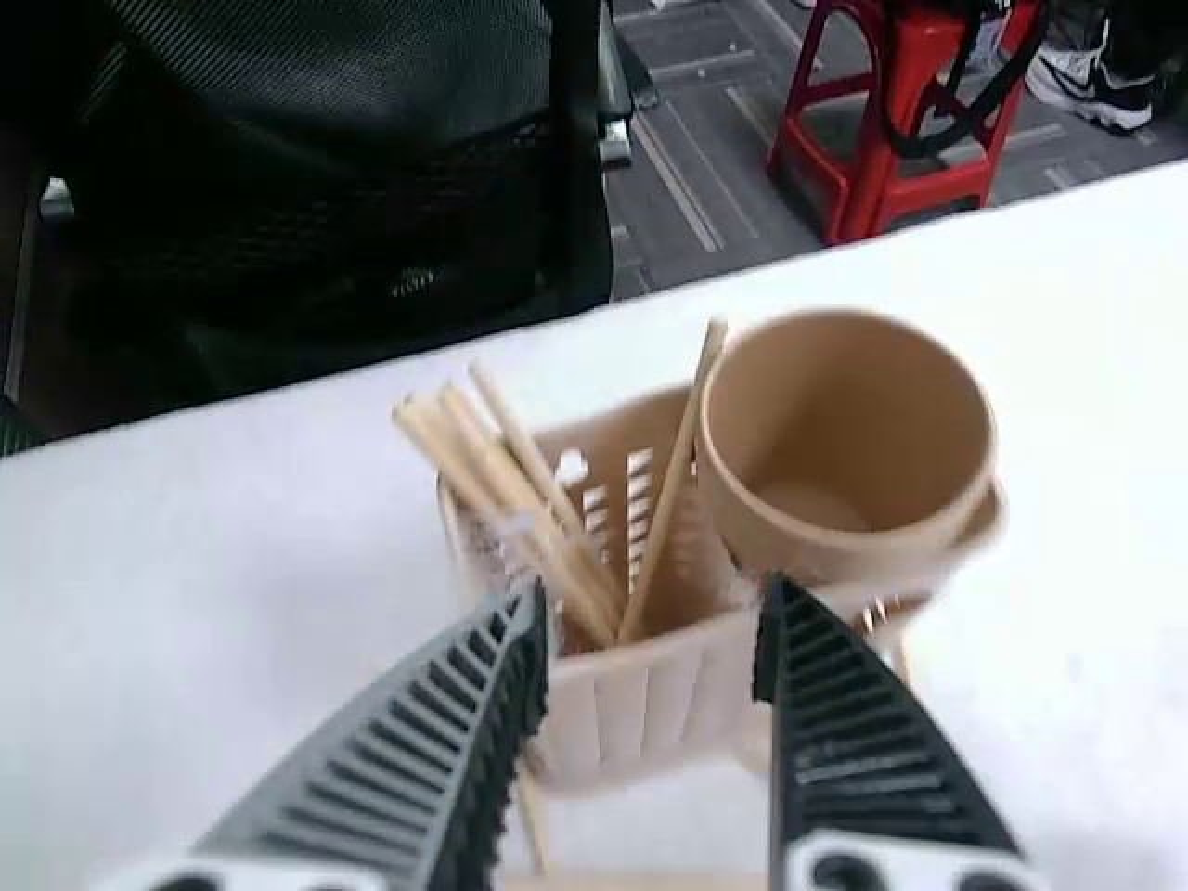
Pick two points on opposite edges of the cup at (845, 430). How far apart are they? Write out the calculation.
Real span ≈ 7.1 cm
Opposite edges: (845, 310), (845, 580)
Apparent span = 580 - 310 = 270 px
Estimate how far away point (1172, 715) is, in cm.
32.7
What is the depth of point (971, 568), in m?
0.353
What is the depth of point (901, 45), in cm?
118.9
